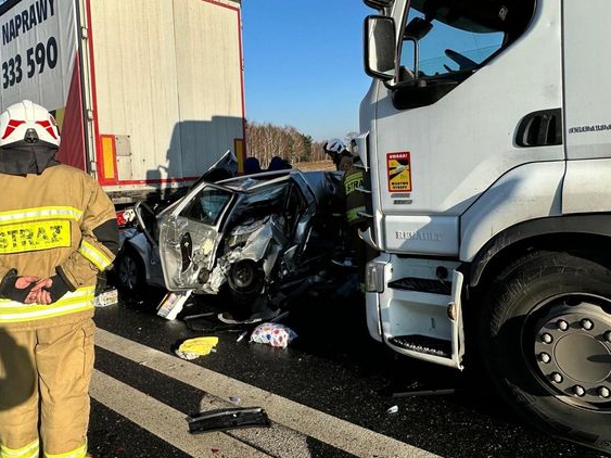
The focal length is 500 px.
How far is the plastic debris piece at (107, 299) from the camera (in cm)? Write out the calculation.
Opposite edges: (94, 301), (118, 296)
Actual size ≈ 28.4 cm
Apparent size = √((118 − 94)² + (301 − 296)²) = 25 px
Distance = focal length × actual size ÷ apparent size = 500 × 28.4 ÷ 25 = 568.0 cm
